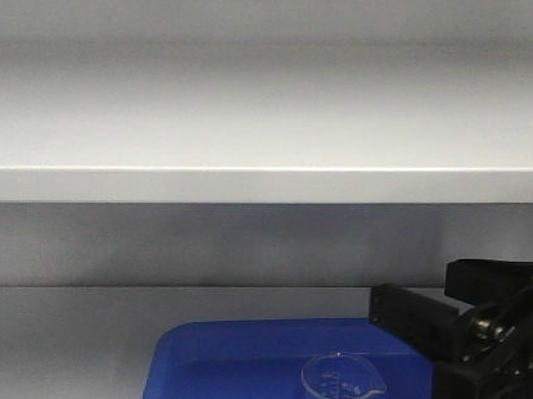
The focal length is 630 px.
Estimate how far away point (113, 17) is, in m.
0.628
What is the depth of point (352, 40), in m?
0.635
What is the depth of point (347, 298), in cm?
72.7
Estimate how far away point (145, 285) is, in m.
0.744
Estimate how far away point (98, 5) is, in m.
0.624
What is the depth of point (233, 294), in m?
0.730
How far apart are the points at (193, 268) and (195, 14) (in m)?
0.284
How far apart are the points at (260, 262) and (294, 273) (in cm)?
4.4
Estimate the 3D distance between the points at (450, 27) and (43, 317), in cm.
52.6
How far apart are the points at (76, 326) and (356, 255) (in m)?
0.320
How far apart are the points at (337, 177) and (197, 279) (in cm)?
47.1
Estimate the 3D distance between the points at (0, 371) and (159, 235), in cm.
21.9
